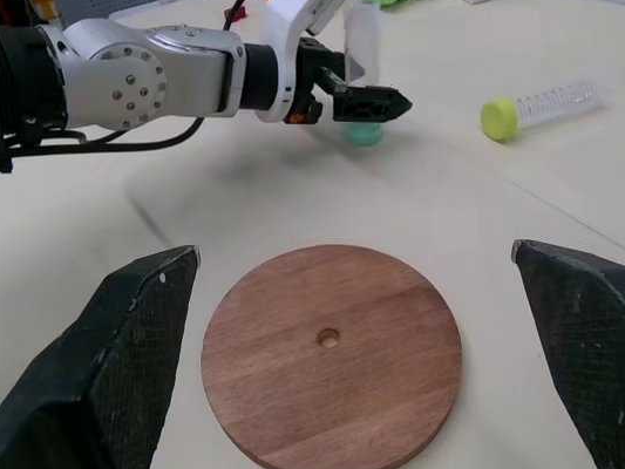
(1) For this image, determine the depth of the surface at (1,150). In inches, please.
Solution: 10in from the camera.
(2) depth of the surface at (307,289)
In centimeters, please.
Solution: The surface at (307,289) sits about 28cm away.
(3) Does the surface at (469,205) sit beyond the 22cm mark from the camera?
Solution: yes
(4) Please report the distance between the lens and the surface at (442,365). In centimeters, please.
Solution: 24cm.
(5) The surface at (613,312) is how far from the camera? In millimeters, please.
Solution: The surface at (613,312) sits about 68mm away.
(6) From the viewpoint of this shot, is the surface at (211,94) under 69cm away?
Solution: yes
